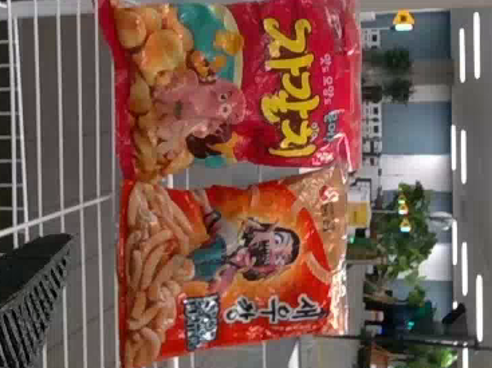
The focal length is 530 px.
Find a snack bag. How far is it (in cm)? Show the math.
Pixel: (224, 265)
Edge pixels: (119, 276), (343, 260)
Size in the image = sqrt((343 - 119)**2 + (276 - 260)**2) = 225 px
True size ~ 20.0 cm
Depth = focal length * true size / size in the image = 530 * 20.0 / 225 = 47.1 cm
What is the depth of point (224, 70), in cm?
43.6
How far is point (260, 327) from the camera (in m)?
0.482
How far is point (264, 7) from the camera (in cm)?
45.3
